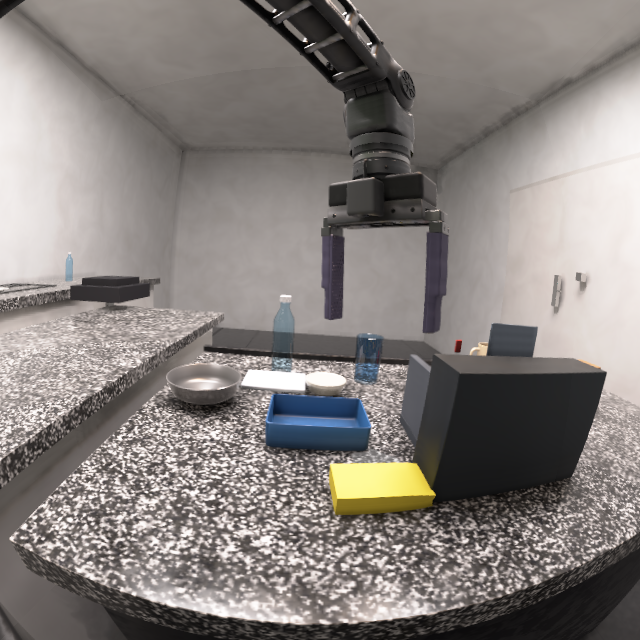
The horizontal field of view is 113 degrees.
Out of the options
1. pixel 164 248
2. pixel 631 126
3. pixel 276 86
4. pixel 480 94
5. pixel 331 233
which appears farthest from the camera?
pixel 164 248

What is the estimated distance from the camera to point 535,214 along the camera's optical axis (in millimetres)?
2388

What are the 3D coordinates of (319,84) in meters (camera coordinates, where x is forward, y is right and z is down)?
(2.659, -0.005, -2.371)

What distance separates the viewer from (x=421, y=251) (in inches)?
201.19

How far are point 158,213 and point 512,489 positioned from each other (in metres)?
5.07

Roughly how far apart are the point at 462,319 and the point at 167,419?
13.340 feet

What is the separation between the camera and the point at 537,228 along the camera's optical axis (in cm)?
237.4

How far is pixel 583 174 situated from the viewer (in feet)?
5.62

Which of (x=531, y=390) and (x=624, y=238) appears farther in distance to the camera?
(x=624, y=238)

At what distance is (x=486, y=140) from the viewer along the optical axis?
3.24 metres

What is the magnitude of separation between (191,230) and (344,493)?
5283 mm

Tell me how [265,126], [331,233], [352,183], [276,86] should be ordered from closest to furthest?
[352,183], [331,233], [276,86], [265,126]

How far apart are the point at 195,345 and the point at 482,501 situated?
4.081 feet

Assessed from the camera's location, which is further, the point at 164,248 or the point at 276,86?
the point at 164,248

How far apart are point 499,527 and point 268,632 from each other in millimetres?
313

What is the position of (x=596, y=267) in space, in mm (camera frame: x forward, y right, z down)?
(1684, 1962, -373)

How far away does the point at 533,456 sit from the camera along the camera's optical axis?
15.22 inches

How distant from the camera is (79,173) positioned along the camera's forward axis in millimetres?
2291

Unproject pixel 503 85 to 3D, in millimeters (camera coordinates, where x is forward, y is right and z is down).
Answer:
(2065, 1675, -2140)

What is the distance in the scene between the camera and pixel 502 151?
9.591ft

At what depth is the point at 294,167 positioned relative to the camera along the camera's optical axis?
15.754ft

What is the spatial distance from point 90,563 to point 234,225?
5156mm

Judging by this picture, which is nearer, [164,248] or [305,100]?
[305,100]
